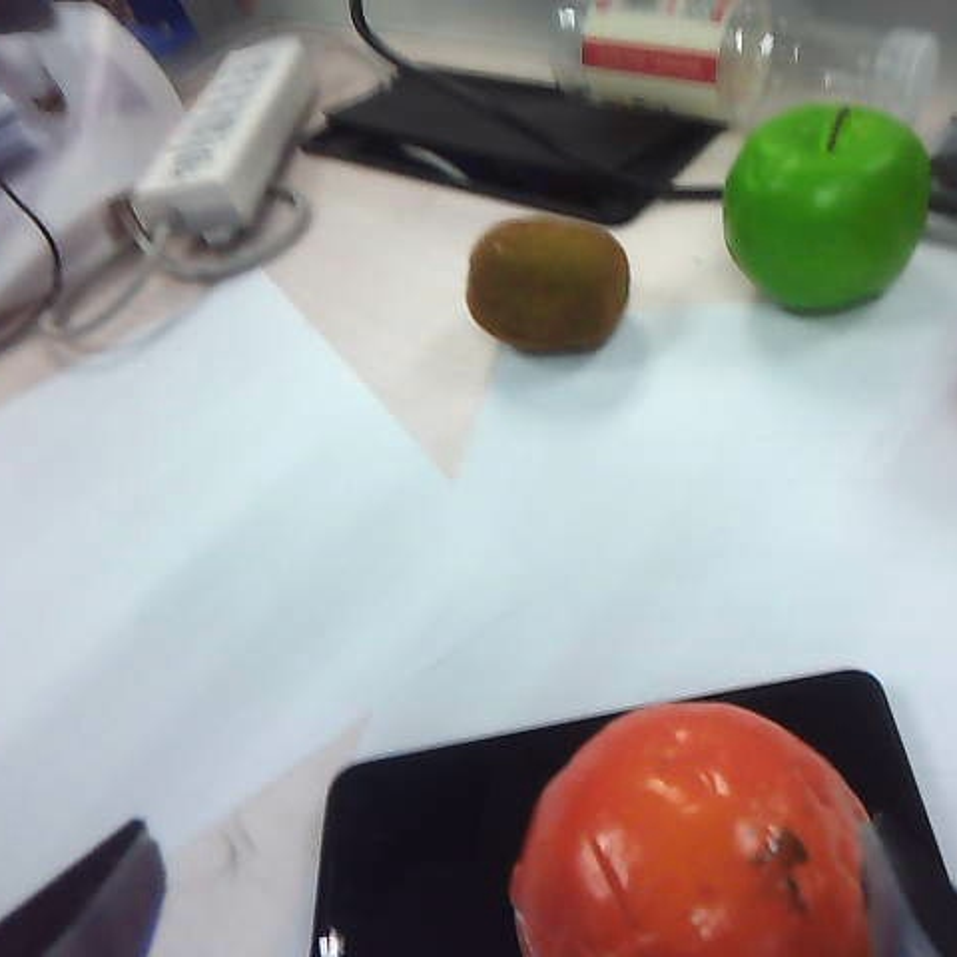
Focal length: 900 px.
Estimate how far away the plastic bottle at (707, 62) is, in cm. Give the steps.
Physical size ≈ 20.8 cm
Edge pixels: (553, 62), (936, 62)
Apparent size = 936 - 553 = 383 px
Depth = focal length * physical size / apparent size = 900 * 20.8 / 383 = 48.9 cm
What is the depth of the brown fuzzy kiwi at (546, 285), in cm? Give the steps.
Physical size ≈ 6.8 cm
Edge pixels: (467, 285), (629, 285)
Apparent size = 629 - 467 = 162 px
Depth = focal length * physical size / apparent size = 900 * 6.8 / 162 = 37.8 cm
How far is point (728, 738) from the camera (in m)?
0.19
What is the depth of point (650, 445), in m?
0.35
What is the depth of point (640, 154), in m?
0.48
